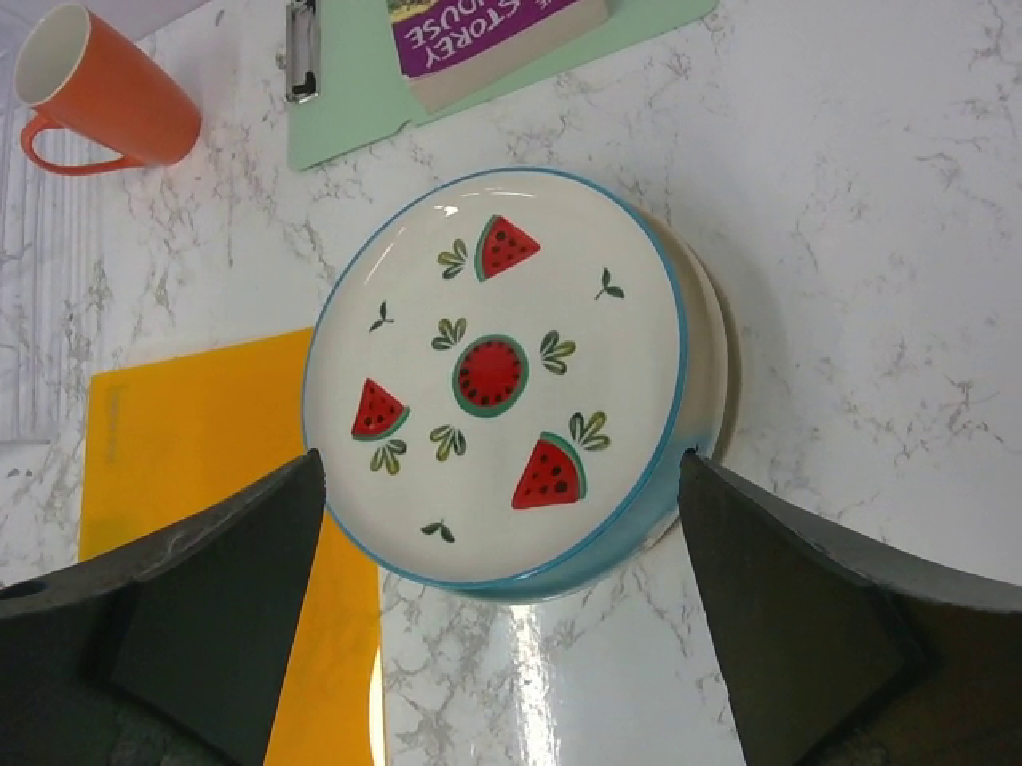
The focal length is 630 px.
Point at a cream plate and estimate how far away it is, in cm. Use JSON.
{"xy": [495, 374], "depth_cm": 30.3}
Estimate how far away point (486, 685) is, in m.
0.323
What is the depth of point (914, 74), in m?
0.302
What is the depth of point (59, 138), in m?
0.600
